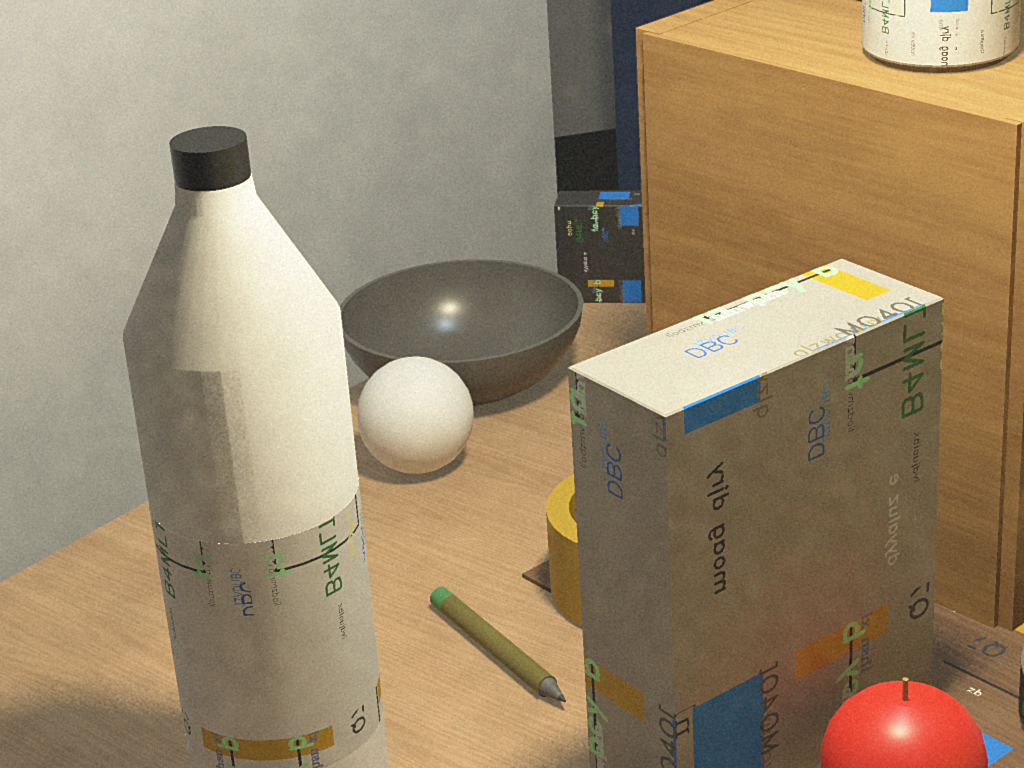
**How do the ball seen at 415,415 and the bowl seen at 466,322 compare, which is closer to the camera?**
ball

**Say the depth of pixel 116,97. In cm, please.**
129.2

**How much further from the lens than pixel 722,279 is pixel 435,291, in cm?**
27.4

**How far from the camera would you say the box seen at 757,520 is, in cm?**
86.7

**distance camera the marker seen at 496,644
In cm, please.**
103.9

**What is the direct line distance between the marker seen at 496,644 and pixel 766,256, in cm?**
23.6

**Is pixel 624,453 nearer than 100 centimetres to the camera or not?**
Yep.

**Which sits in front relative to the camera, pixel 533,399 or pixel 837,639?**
pixel 837,639

